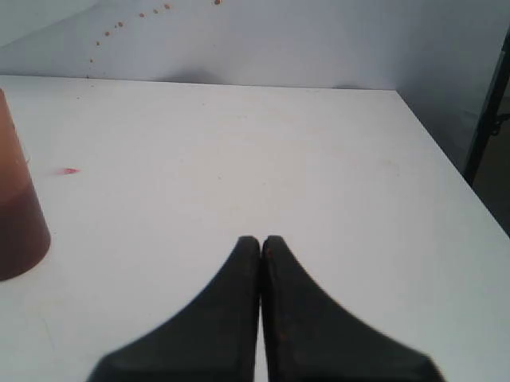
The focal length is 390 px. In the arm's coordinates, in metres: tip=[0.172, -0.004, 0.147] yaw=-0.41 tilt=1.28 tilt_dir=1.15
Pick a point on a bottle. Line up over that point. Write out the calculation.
Bottle: pixel (24, 228)
Spot straight below the gripper: below the picture
Error right in the picture ≈ -0.184 m
Error up in the picture ≈ 0.163 m
Picture right, in the arm's axes = (cos(yaw), sin(yaw)) = (cos(-0.41), sin(-0.41)) = (0.917, -0.399)
Picture up, in the arm's axes = (-sin(yaw), cos(yaw)) = (0.399, 0.917)
Move = error right · picture right + error up · picture up = -0.184 · (0.917, -0.399) + 0.163 · (0.399, 0.917) = (-0.104, 0.223) m
Target = tip + move = (0.172, -0.004) + (-0.104, 0.223) = (0.068, 0.219) m
Distance to move = √((-0.104)² + 0.223²) = 0.246 m
Already lined up (within 0.02 m)? 0.246 ≥ 0.02, so no
